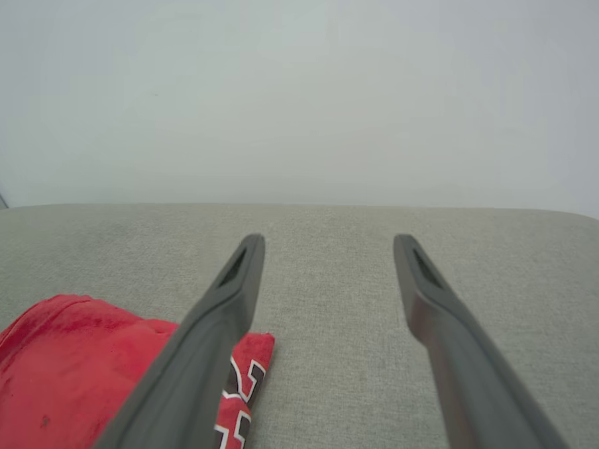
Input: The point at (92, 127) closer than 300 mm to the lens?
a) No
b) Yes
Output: a) No
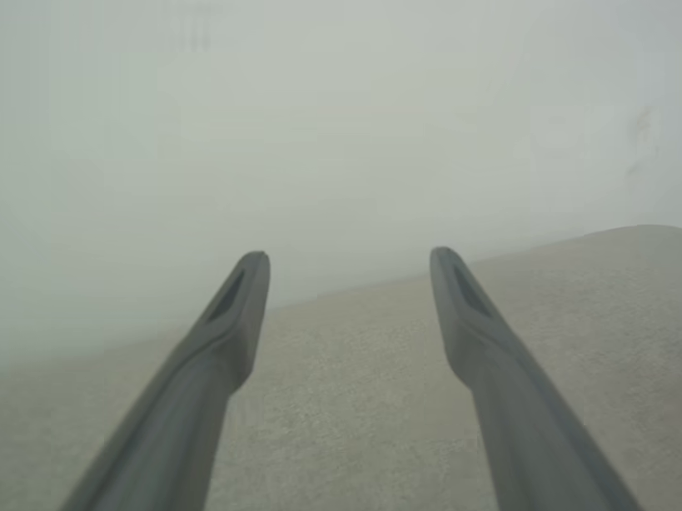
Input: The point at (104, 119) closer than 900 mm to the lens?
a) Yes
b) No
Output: a) Yes
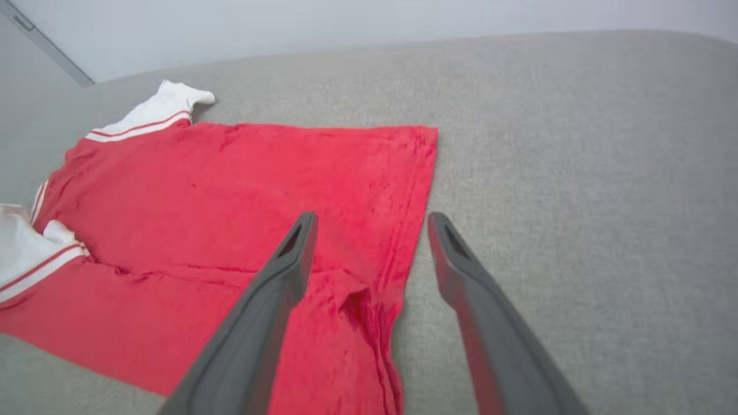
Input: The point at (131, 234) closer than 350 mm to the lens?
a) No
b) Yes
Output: b) Yes
